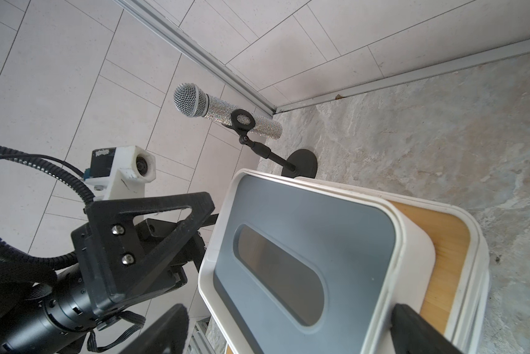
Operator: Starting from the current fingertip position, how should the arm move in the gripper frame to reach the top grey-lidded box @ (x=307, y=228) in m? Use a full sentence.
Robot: Your fingertips get to the top grey-lidded box @ (x=307, y=228) if you move the hand 0.011m right, 0.002m up and 0.058m forward.
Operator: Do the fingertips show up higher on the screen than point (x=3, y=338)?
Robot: Yes.
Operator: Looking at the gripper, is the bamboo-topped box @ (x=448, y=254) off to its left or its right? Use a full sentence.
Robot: To center on the bamboo-topped box @ (x=448, y=254), the arm must translate right.
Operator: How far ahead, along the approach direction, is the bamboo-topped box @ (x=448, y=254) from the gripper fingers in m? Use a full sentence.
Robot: In the pointing direction, the distance still to close between the jaws and the bamboo-topped box @ (x=448, y=254) is 0.038m.
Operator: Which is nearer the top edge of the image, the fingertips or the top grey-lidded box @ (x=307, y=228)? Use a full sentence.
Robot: The top grey-lidded box @ (x=307, y=228) is nearer the top of the image than the fingertips.
